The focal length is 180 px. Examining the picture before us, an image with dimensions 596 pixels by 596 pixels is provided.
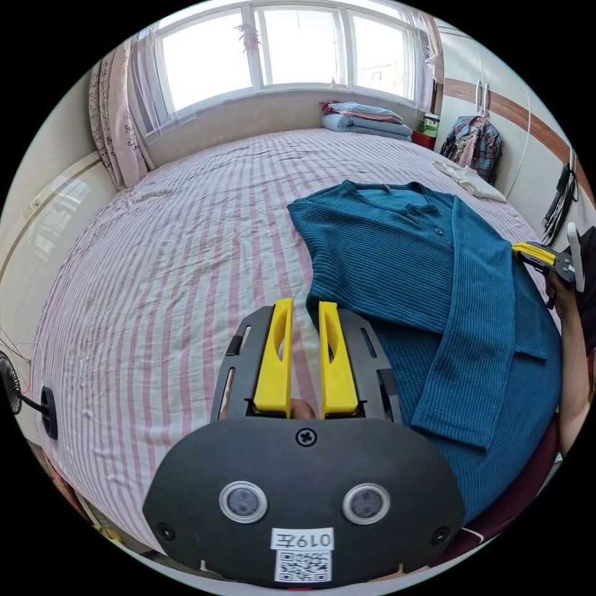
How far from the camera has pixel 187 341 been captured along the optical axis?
0.255 meters

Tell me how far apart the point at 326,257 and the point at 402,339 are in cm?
17.2

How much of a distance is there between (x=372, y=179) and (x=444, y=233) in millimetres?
328

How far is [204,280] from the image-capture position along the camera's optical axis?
0.322 m

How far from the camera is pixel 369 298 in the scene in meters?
0.249

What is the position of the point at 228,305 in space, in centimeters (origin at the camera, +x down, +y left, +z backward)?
(0.8, 12.3, -28.5)

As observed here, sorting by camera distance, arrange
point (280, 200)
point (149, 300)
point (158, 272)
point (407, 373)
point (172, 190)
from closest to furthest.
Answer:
point (407, 373)
point (149, 300)
point (158, 272)
point (280, 200)
point (172, 190)

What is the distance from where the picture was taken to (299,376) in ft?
0.720

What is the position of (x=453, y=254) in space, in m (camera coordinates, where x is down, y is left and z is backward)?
(-0.102, -0.334, -0.286)

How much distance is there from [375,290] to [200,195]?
714 millimetres

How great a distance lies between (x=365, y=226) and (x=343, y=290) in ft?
0.592

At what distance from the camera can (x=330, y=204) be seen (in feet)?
1.317

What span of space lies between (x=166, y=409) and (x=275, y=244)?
371mm

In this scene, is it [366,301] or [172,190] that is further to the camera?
[172,190]

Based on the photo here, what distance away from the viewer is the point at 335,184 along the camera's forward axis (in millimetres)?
484

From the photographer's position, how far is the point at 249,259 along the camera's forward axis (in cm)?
34.1

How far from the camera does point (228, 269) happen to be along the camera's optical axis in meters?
0.331

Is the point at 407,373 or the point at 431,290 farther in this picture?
the point at 431,290

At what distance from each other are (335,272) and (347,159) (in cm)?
70.5

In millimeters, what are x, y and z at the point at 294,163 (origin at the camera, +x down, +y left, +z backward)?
(-595, 25, -622)

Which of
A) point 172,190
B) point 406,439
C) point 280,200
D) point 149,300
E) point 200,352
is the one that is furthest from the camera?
point 172,190

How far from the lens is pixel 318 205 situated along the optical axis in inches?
14.54
